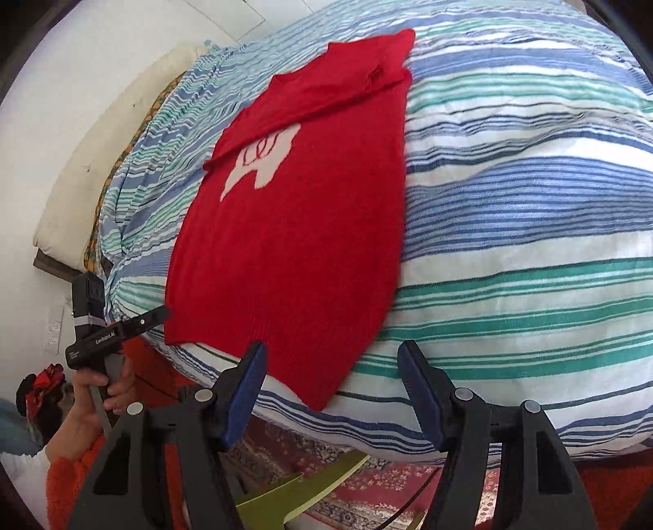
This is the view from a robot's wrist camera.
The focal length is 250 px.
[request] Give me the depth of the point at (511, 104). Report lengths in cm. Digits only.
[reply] 11.8
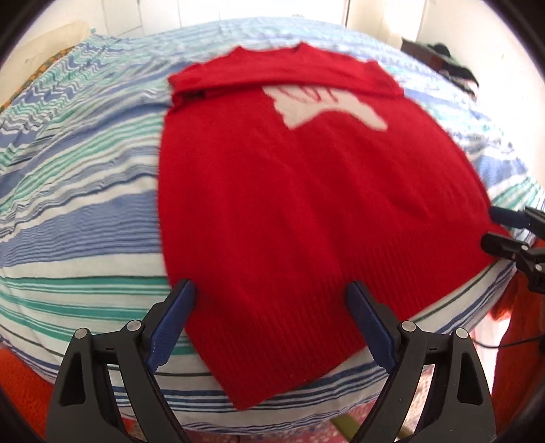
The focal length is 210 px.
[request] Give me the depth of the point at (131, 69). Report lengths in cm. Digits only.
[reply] 36.4
